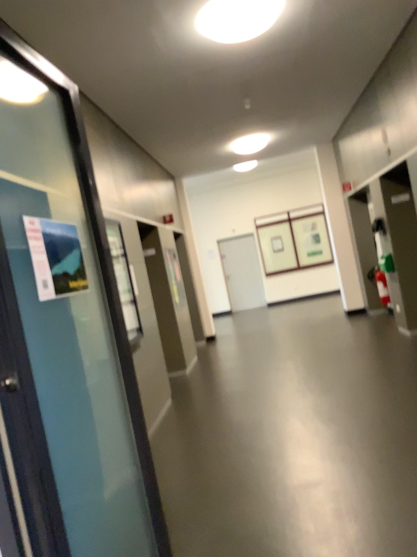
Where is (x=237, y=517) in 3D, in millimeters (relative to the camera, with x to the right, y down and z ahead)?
(152, 1332, 2539)

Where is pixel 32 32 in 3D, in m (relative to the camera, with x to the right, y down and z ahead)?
(-1.13, -1.56, 2.94)

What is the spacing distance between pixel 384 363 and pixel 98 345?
373 cm

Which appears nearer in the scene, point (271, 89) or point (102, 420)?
point (102, 420)

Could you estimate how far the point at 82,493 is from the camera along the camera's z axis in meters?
1.58

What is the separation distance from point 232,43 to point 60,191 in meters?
2.41

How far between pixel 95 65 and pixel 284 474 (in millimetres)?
3270

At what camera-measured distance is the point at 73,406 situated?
1676mm

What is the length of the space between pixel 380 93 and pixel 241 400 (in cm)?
355

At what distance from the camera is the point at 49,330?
5.22ft

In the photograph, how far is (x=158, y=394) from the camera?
4.60 meters

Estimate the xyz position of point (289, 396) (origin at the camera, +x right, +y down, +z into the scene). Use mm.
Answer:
(768, 1148, 4426)

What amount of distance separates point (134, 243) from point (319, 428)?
2.53 metres

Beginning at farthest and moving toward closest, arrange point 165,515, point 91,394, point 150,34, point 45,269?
point 150,34 → point 165,515 → point 91,394 → point 45,269

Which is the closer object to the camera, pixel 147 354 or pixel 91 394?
pixel 91 394

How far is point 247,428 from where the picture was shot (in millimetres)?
3820

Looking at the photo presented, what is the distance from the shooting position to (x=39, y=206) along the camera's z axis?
168cm

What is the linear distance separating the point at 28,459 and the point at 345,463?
223 cm

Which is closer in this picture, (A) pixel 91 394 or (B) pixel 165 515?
(A) pixel 91 394

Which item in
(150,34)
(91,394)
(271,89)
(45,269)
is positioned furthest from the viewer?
(271,89)

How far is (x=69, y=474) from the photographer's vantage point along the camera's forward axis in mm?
1534

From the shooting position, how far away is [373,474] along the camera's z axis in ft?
8.95

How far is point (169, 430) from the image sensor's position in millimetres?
4125
